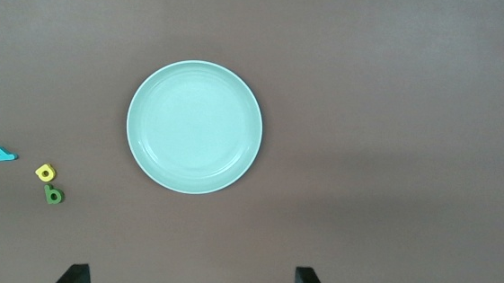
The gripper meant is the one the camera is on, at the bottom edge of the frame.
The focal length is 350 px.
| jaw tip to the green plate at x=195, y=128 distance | 37.6 cm |
